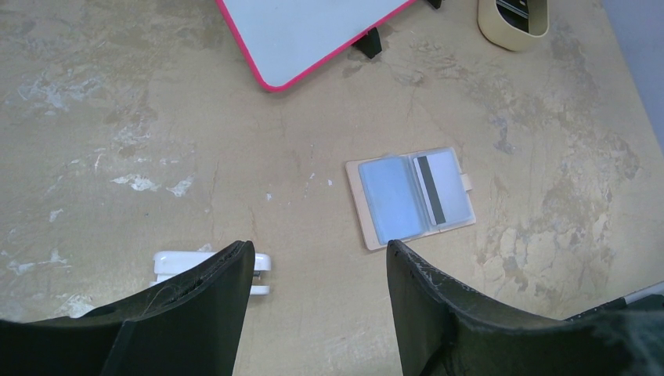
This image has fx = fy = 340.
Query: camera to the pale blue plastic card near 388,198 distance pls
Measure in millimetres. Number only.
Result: 394
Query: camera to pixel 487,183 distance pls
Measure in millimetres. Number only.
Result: 453
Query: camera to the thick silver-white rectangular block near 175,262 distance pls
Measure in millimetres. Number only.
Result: 293
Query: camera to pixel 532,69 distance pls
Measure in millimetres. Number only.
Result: 534
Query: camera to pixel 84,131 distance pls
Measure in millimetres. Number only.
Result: 321
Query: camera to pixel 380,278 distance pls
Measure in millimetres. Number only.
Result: 377
